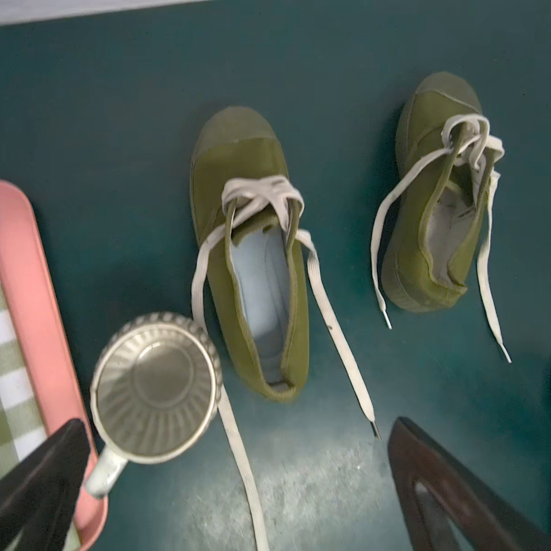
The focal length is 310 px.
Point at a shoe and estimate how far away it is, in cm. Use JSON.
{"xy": [450, 154], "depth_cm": 27.6}
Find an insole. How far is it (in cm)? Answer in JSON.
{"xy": [257, 257], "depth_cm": 30.1}
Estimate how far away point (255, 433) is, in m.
0.292
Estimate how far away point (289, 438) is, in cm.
29.6
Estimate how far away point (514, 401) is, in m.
0.339
